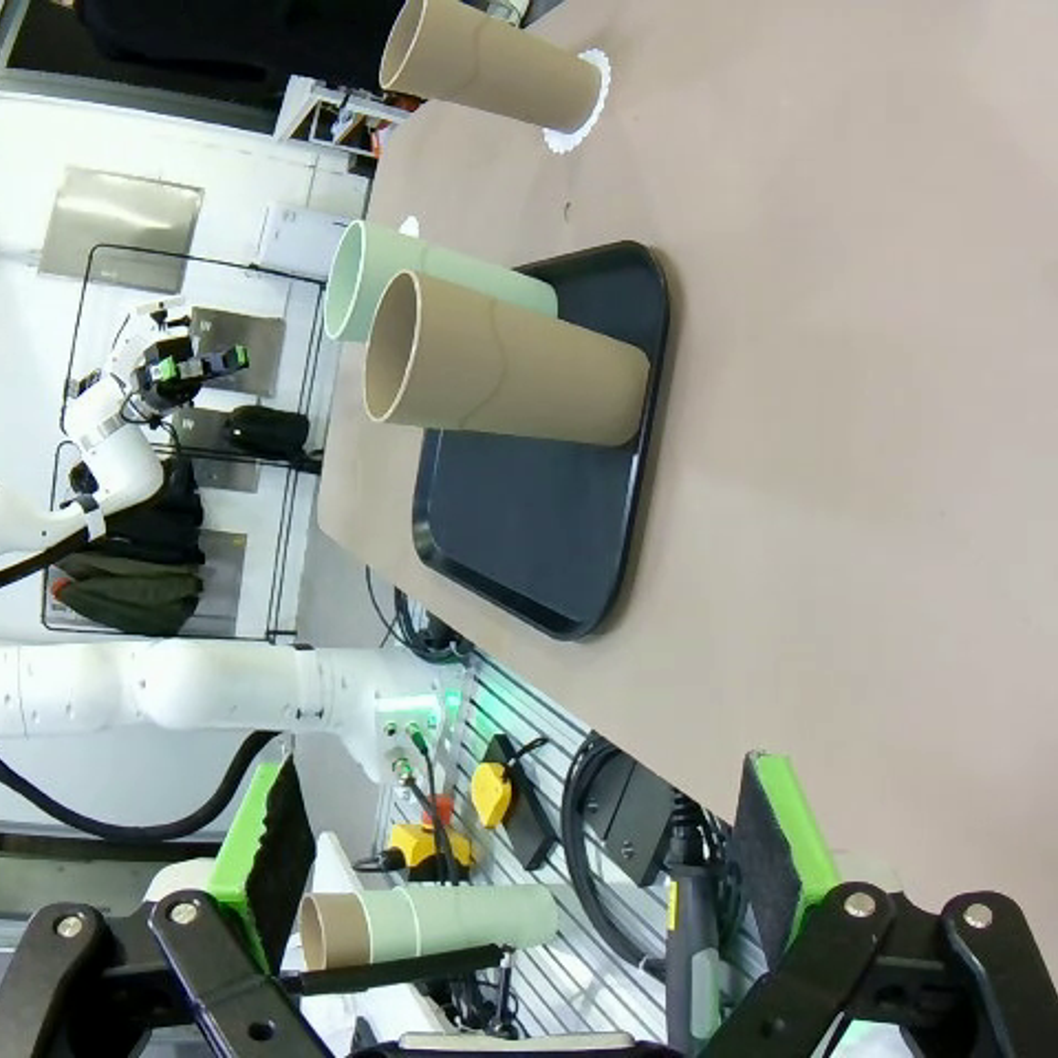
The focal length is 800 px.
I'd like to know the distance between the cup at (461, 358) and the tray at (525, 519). Around 213 millimetres
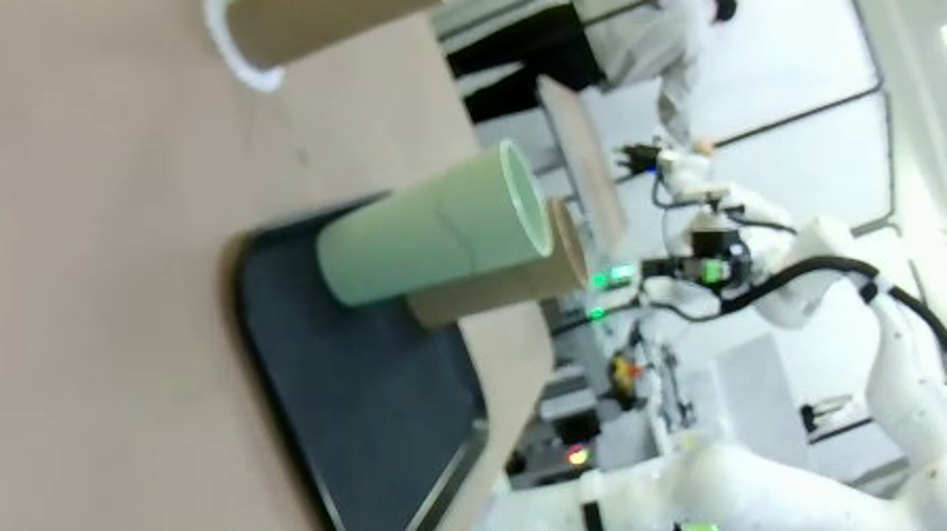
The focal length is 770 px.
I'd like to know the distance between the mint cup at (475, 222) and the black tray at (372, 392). Around 159 millimetres
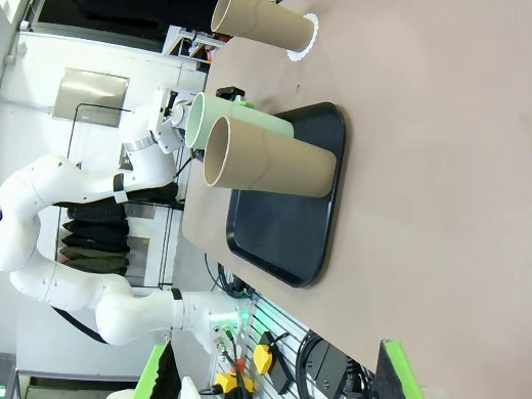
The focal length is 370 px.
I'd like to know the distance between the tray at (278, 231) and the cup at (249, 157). Around 213 millimetres
